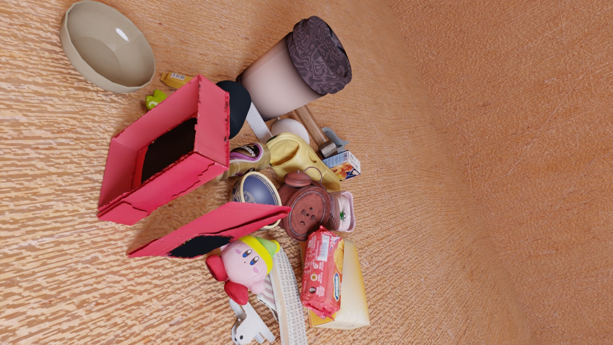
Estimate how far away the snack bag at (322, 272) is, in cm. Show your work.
Edge pixels: (325, 228), (319, 316)
Real size ≈ 17.2 cm
Size in the image = √((325 - 319)² + (316 - 228)²) = 88 px
Focal length ≈ 440 px
Distance from the camera = focal length · real size / size in the image = 440 · 17.2 / 88 = 86.0 cm
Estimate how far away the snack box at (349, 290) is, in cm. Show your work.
Edge pixels: (344, 239), (344, 329)
Real size ≈ 19.6 cm
Size in the image = 329 - 239 = 90 px
Distance from the camera = focal length · real size / size in the image = 440 · 19.6 / 90 = 95.8 cm
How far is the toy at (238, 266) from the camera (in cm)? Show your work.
Edge pixels: (224, 286), (279, 244)
Real size ≈ 11.7 cm
Size in the image = √((279 - 224)² + (286 - 244)²) = 69 px
Distance from the camera = focal length · real size / size in the image = 440 · 11.7 / 69 = 74.6 cm
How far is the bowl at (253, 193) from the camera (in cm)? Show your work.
Edge pixels: (237, 181), (279, 221)
Real size ≈ 11.2 cm
Size in the image = √((279 - 237)² + (221 - 181)²) = 58 px
Distance from the camera = focal length · real size / size in the image = 440 · 11.2 / 58 = 85.0 cm
